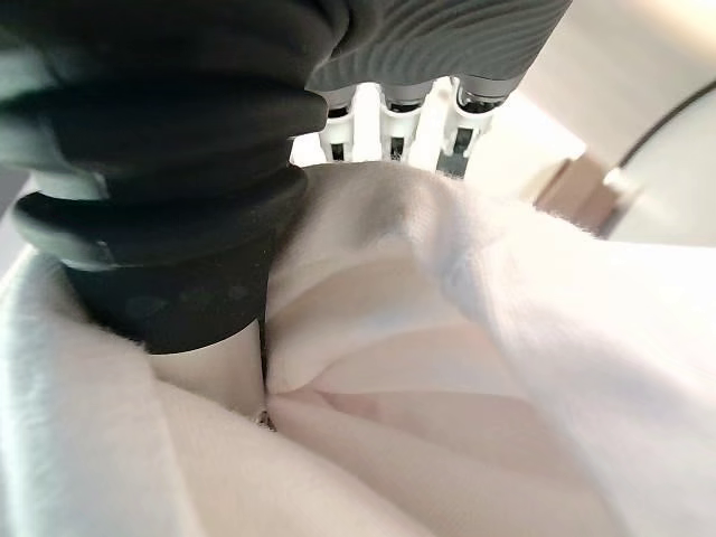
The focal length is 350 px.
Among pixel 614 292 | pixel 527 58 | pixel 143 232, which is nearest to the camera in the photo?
pixel 143 232

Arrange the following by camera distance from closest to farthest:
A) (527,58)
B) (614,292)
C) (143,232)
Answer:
(143,232), (614,292), (527,58)

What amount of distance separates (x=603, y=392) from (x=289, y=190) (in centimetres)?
8.2

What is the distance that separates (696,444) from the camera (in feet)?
0.231

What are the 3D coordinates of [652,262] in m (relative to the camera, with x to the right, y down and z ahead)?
(0.067, -0.005, 0.076)

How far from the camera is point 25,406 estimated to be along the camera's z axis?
0.177 ft

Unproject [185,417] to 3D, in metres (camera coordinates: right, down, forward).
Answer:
(-0.029, 0.024, 0.064)

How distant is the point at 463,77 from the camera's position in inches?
4.20

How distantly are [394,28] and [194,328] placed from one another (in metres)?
0.074

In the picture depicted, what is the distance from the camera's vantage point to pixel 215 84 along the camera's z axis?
46 millimetres

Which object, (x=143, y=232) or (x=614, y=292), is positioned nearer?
(x=143, y=232)

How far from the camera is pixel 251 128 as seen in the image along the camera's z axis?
50mm

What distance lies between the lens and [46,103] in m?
0.042

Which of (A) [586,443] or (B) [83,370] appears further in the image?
(A) [586,443]

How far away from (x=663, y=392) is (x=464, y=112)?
10.7 centimetres

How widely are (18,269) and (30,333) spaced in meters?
0.014

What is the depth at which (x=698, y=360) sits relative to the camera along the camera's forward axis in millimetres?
74

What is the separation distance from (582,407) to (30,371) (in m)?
0.109

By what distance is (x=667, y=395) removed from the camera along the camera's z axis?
0.075m

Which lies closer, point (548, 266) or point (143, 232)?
point (143, 232)

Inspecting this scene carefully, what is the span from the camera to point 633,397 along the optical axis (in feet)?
0.257

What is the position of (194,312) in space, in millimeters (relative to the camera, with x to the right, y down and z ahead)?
(-27, 5, 64)

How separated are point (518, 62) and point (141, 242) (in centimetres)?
10.6
